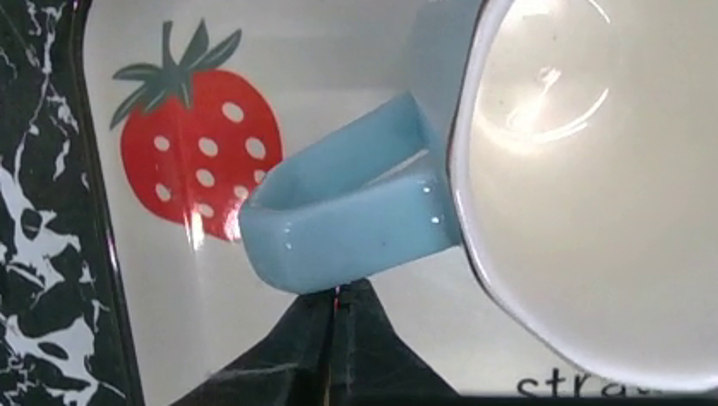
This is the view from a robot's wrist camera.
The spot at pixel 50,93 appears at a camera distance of 21.4 cm.
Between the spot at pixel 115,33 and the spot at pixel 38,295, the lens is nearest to the spot at pixel 115,33.
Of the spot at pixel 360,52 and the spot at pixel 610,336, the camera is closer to the spot at pixel 610,336.
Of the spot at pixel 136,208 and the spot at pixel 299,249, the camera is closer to the spot at pixel 299,249.
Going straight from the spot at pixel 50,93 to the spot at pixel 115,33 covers 3.2 cm.
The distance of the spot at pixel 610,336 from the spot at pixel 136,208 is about 14.1 cm.
